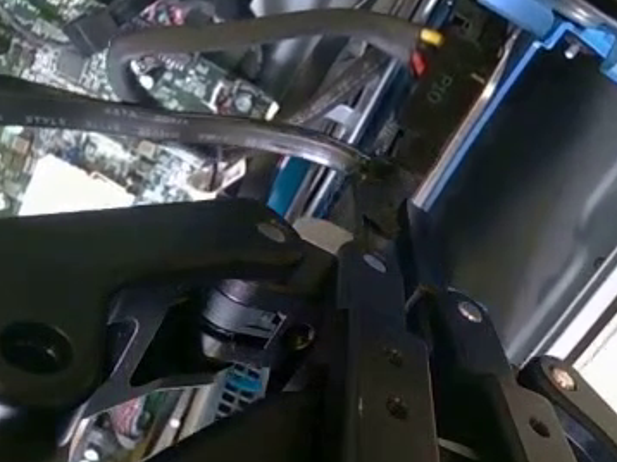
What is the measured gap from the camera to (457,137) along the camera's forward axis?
0.534 feet

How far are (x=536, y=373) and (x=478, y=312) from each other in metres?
0.016

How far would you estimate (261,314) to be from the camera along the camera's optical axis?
0.108m

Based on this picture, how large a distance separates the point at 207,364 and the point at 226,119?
0.061 m

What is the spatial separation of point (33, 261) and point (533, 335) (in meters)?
0.139

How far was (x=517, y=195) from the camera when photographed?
236 mm

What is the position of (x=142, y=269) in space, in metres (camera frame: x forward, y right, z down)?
(0.089, -0.021, 0.005)

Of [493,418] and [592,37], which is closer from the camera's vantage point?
[493,418]

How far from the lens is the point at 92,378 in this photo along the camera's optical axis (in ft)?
0.234

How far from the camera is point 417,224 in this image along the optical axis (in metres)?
0.143

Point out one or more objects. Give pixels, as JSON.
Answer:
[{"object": "thin black cable", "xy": [240, 133]}]

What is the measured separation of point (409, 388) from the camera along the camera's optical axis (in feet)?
0.281

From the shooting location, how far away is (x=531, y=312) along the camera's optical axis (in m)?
0.189

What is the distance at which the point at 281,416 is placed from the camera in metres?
0.084

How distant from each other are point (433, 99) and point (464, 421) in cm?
7.8

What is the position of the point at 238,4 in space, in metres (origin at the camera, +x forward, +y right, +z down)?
(0.214, -0.021, -0.070)

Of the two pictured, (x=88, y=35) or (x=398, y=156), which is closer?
(x=398, y=156)

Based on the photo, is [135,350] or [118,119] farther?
[118,119]
